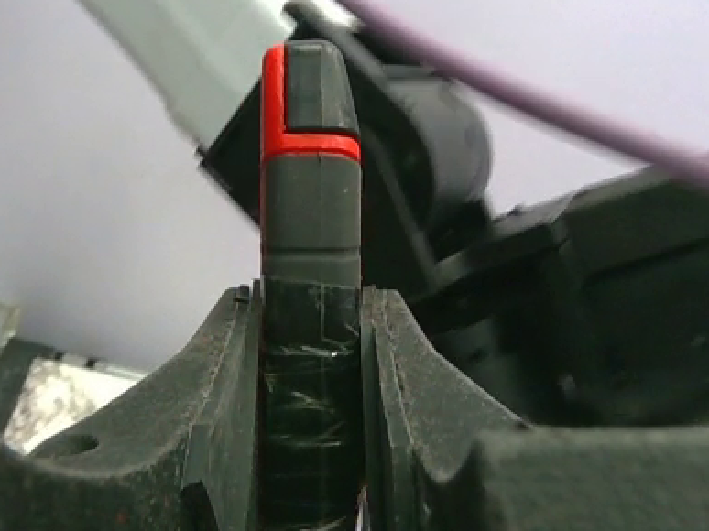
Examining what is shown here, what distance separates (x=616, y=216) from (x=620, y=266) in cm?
1.3

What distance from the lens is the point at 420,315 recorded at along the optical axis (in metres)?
0.204

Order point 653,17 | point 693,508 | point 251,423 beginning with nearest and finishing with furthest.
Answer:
point 693,508, point 251,423, point 653,17

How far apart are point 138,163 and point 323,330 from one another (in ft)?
1.820

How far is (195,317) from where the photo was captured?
2.333 ft

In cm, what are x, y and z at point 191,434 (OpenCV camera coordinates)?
(-1.7, 1.8, 7.8)

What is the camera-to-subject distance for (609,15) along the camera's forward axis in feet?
2.099

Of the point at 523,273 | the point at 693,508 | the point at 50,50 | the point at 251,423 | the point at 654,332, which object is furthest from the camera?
the point at 50,50

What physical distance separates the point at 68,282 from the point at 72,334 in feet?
0.184

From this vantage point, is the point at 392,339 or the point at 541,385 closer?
the point at 392,339

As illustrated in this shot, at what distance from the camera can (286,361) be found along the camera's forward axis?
117 millimetres

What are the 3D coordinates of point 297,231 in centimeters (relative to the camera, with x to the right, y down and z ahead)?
(-0.9, -0.6, 11.7)

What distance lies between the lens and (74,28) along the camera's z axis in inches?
22.30

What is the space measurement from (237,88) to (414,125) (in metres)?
0.053

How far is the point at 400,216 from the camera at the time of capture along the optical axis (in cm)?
18.5

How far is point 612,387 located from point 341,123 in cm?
11.0

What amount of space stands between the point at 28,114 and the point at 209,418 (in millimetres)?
590

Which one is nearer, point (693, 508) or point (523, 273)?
point (693, 508)

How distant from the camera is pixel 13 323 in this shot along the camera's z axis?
0.673 meters

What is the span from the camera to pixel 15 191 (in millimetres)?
624

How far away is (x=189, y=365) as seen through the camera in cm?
10.1

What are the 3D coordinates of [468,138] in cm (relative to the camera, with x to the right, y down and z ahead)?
(3.5, -3.9, 21.8)

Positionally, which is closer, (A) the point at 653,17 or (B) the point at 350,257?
(B) the point at 350,257
